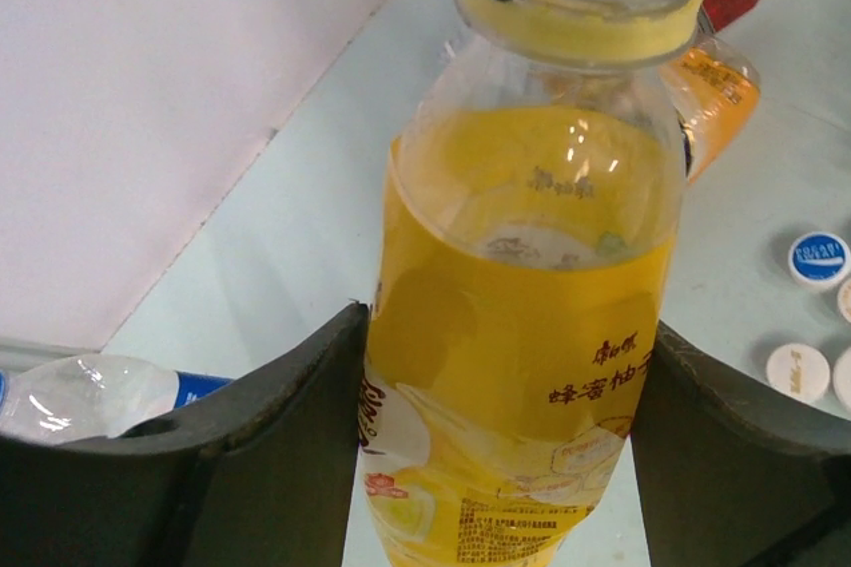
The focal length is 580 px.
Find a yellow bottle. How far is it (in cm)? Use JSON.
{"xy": [537, 173], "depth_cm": 9.0}
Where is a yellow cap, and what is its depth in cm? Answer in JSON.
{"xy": [544, 27], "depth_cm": 8.0}
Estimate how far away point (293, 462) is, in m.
0.084
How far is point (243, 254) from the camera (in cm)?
59.5
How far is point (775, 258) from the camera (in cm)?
31.8
